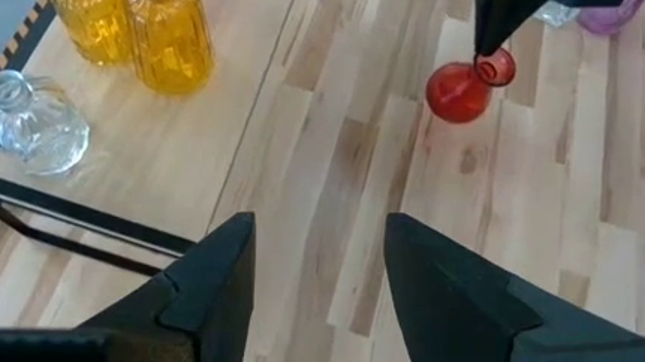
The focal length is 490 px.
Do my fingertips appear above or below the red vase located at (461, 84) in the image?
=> below
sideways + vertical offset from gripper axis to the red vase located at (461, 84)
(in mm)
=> right: 173 / down: 51
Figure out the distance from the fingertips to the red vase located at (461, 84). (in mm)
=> 436
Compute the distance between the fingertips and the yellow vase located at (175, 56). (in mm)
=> 292
